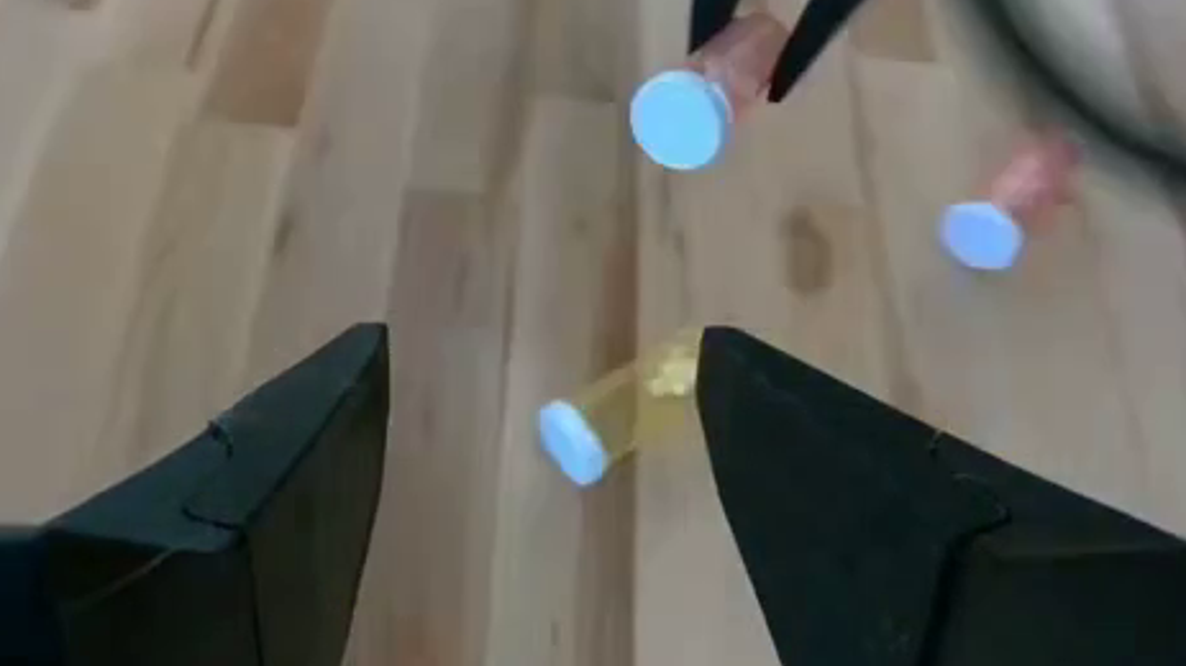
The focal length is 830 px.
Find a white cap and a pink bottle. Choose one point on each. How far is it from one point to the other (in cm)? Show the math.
White cap: pixel (680, 103), depth ~ 23.3 cm
Pink bottle: pixel (987, 224), depth ~ 29.7 cm
Gap in the image plane ~ 13.1 cm
Depth gap = 29.7 - 23.3 = 6.4 cm
Total distance = sqrt(gap in the image plane**2 + depth gap**2) = sqrt(13.1**2 + 6.4**2) = 14.6 cm
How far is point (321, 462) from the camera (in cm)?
7.2
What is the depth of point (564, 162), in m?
0.317
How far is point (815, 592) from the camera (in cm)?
7.8
